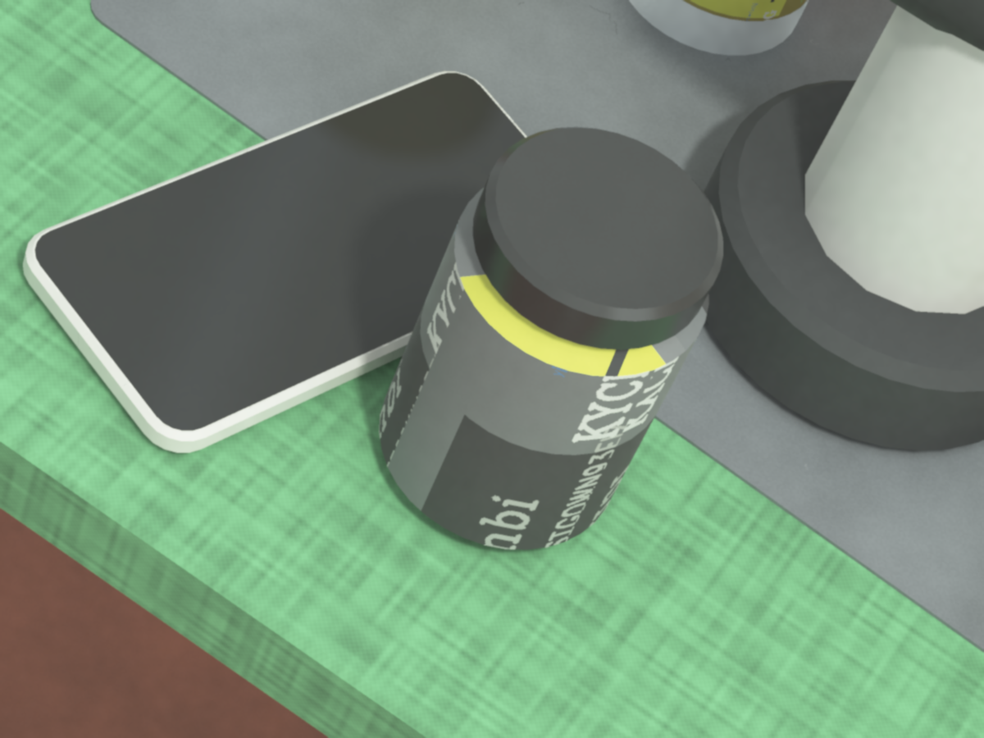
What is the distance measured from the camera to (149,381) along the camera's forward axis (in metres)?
0.763

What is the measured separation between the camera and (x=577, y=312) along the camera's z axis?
0.697 meters

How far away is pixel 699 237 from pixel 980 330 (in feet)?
0.422

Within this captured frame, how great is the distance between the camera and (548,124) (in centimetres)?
86.7

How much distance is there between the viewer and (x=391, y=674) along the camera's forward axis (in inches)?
29.19

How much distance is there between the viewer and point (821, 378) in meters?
0.809

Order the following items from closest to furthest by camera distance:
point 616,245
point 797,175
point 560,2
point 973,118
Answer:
point 616,245 < point 973,118 < point 797,175 < point 560,2

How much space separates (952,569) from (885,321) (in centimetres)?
6.8

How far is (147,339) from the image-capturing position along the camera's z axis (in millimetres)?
771

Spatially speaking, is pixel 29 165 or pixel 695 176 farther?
pixel 695 176

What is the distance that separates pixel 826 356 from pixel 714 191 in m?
0.060

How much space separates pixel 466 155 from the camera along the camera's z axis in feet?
2.753

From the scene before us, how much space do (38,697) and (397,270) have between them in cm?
87.4

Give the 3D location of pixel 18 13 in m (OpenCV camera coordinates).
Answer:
(-0.130, -0.098, 0.838)

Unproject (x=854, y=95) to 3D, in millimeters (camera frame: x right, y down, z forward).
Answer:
(95, -72, 802)

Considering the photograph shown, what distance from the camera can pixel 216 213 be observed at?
80.2 cm

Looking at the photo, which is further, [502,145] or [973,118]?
[502,145]
